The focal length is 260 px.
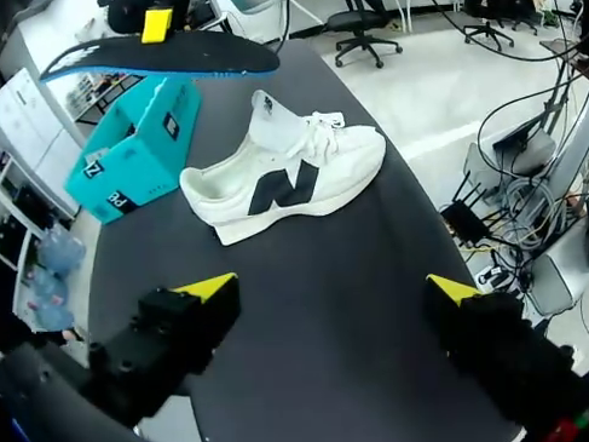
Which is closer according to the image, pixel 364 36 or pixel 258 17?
pixel 364 36

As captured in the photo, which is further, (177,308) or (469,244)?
(469,244)

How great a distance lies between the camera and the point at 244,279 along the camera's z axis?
0.343 metres

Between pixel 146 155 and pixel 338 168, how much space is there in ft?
1.140

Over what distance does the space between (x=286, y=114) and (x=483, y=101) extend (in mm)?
1832

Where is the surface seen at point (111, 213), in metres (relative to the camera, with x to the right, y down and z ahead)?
(-0.445, -0.001, 0.502)

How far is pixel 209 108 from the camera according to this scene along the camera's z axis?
64.6cm

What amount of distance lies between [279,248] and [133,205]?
1.260ft

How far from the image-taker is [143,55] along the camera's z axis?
0.146 meters

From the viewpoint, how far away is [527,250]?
66.7cm

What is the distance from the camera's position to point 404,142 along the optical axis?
1.343 metres

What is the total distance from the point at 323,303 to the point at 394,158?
0.794ft

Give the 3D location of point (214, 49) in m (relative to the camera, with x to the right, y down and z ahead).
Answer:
(-0.075, -0.144, 0.176)

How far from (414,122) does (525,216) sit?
0.951 meters

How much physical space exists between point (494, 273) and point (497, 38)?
2.969m

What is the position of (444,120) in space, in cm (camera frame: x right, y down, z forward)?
(95.0, -62.8, 133.1)

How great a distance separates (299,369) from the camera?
0.261m

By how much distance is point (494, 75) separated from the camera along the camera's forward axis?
139.4 centimetres

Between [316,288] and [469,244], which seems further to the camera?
[469,244]

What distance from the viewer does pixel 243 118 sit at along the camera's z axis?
55.8 centimetres

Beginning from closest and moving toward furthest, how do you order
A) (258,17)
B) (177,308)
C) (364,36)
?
(177,308) → (364,36) → (258,17)

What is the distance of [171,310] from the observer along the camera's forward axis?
7.0 centimetres

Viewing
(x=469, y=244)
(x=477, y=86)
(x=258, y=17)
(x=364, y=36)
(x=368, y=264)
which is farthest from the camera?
(x=258, y=17)
